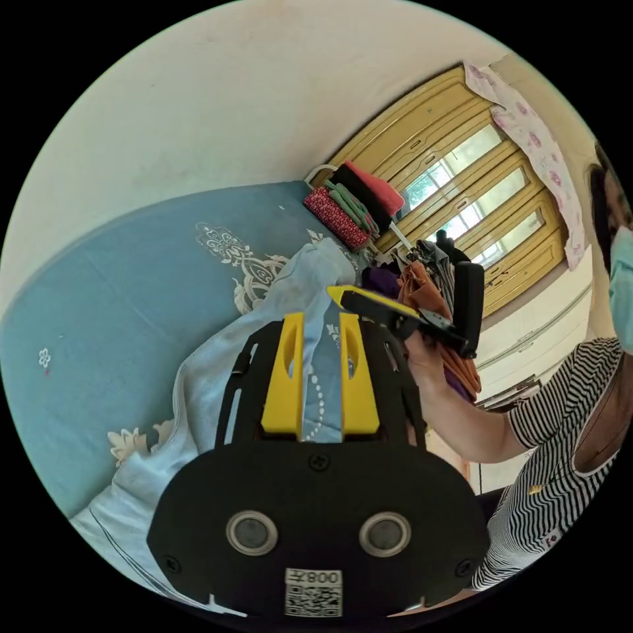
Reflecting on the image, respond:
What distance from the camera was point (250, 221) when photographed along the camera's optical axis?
399 millimetres

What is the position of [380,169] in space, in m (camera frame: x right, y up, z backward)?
(0.346, 0.880, -0.813)

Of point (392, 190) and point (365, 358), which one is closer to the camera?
point (365, 358)

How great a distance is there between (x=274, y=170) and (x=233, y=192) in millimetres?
263

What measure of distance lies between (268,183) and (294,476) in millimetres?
838

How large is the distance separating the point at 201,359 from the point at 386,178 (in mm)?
1206

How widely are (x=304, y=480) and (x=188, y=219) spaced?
0.42m

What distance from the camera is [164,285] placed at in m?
0.20

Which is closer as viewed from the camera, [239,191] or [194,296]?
[194,296]

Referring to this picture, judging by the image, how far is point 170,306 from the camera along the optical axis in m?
0.19

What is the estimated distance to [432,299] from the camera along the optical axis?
0.943 feet

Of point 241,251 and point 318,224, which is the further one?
point 318,224

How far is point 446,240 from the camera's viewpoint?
502 mm

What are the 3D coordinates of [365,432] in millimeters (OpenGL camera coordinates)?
(17, -41, -61)

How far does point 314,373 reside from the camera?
1.015 ft

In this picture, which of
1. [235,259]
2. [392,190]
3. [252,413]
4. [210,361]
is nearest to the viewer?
[252,413]

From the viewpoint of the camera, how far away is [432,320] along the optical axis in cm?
19.9

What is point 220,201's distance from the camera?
360 mm

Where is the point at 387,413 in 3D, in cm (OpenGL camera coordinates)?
(2.7, -3.6, -6.5)

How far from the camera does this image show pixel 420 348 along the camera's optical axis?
208 mm

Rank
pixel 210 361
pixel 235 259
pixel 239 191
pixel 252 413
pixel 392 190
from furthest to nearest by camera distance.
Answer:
pixel 392 190, pixel 239 191, pixel 235 259, pixel 210 361, pixel 252 413

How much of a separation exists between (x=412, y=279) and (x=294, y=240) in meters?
0.33

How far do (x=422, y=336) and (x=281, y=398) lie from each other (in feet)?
0.66
